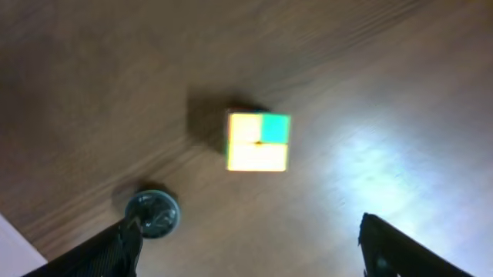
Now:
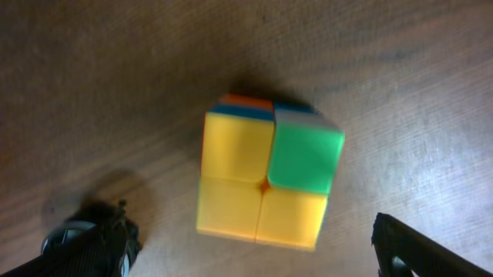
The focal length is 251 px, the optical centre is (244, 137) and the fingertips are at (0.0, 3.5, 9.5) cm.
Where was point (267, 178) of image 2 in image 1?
[259, 139]
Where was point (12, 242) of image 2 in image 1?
[88, 222]
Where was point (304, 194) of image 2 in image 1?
[276, 144]
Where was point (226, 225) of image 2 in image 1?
[243, 165]
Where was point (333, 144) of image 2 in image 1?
[287, 121]
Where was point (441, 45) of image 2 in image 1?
[322, 77]
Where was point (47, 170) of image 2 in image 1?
[117, 165]
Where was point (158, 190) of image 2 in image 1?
[190, 168]
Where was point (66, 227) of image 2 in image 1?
[139, 195]
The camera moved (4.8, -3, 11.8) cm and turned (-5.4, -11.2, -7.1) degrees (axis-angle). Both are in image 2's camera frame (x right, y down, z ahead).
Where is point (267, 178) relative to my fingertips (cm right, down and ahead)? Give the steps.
Same point in image 1: (259, 139)
Lens distortion: small
Corrected for the turn = (259, 139) rotated by (5.4, 11.2, 7.1) degrees = (311, 120)
Shift in y = 120 − 178 = -58 px
Pixels from centre = 120 − 137 = -17 px
Depth = (focal length × move down − pixels from centre × move ahead) ÷ shift = (251 × (-3) − (-17) × 11.8) ÷ (-58) = (-753 − (-200.6)) ÷ (-58) = -552.4 ÷ (-58) = 9.5 cm
Right of the camera = (x − centre x) × depth ÷ focal length = (267 − 244) × 9.5 ÷ 251 = 0.9 cm
Down from the camera = (y − centre y) × depth ÷ focal length = (178 − 137) × 9.5 ÷ 251 = 1.6 cm
From the fingertips = (right, down, depth) − fingertips = (0.9, 1.6, 9.5) − (0.0, 3.5, 9.5) = (0.9, -1.9, 0.0) cm
Is that point where the fingertips would close? maybe
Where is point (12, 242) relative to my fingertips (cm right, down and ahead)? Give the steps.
Same point in image 1: (88, 222)
Lens distortion: small
Corrected for the turn = (88, 222) rotated by (5.4, 11.2, 7.1) degrees = (145, 175)
Shift in x = 145 − 12 = 133 px
Pixels from centre = 145 − 244 = -99 px
Depth = (focal length × move right − pixels from centre × move ahead) ÷ shift = (251 × 4.8 − (-99) × 11.8) ÷ 133 = (1204.8 − (-1168.2)) ÷ 133 = 2373 ÷ 133 = 17.8 cm
Right of the camera ≈ -16.6 cm
Down from the camera ≈ 7.6 cm
From the fingertips = (right, down, depth) − fingertips = (-16.6, 7.6, 17.8) − (0.0, 3.5, 9.5) = (-16.6, 4.1, 8.3) cm
Is that point where the fingertips would close? no
